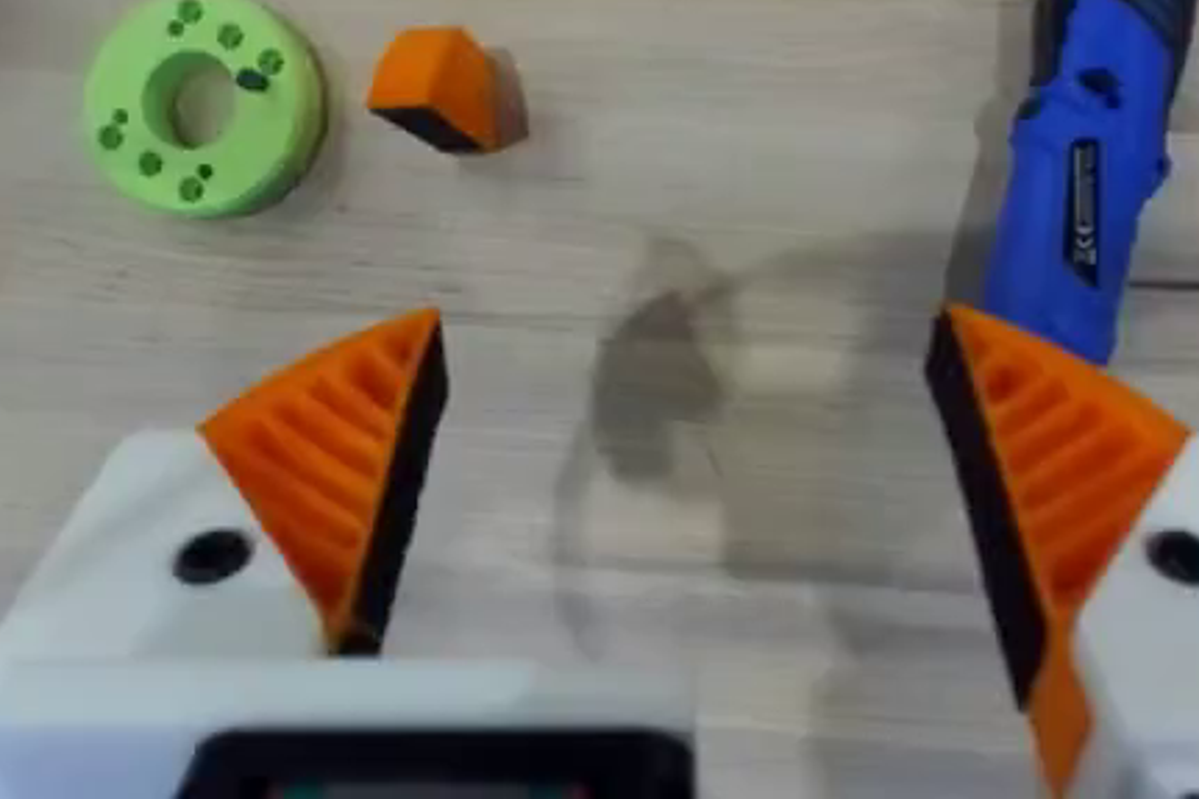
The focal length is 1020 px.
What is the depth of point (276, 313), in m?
0.406
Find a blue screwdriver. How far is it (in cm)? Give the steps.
Position in the image: (1103, 104)
Opposite edges: (1030, 89), (1169, 117)
Span in the image = sqrt((1169 - 1030)^2 + (117 - 89)^2) = 142 px
Physical span ≈ 4.7 cm
Depth = focal length * physical span / span in the image = 1020 * 4.7 / 142 = 33.8 cm
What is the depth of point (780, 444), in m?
0.392
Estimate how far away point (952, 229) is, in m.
0.391
